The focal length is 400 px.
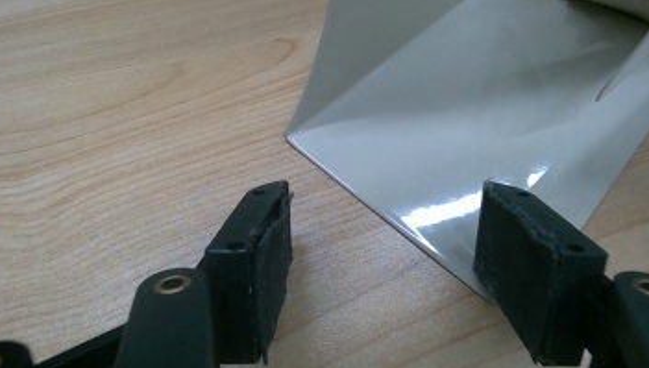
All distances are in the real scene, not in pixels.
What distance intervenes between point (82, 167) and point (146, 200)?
2.5 cm

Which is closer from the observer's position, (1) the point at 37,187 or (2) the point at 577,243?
(2) the point at 577,243

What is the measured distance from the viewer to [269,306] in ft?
0.255

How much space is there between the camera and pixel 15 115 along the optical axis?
138 millimetres

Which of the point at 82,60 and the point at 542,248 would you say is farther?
the point at 82,60

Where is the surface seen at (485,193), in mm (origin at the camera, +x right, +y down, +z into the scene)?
(36, 2, 87)

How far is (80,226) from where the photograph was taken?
0.380 feet

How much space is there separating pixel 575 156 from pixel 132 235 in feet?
0.446

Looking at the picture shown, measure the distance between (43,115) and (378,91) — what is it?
112mm

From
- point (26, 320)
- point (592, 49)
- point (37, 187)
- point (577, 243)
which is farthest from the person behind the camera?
point (592, 49)

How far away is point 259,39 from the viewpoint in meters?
0.155

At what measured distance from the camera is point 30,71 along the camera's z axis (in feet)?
0.489

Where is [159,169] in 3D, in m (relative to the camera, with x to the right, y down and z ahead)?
(-0.050, -0.004, 0.125)

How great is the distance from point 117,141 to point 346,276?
0.085 meters

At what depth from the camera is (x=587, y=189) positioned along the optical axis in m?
0.117

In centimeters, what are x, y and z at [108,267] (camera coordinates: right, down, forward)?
(-5.7, 2.2, 10.9)

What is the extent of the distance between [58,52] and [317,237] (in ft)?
0.403

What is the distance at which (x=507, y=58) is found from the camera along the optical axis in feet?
0.483

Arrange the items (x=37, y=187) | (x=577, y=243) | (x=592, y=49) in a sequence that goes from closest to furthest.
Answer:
(x=577, y=243) → (x=37, y=187) → (x=592, y=49)

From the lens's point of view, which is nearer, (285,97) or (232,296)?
(232,296)

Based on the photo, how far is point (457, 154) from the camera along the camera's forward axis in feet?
0.411

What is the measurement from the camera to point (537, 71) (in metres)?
0.143

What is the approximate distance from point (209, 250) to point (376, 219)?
5.7 centimetres
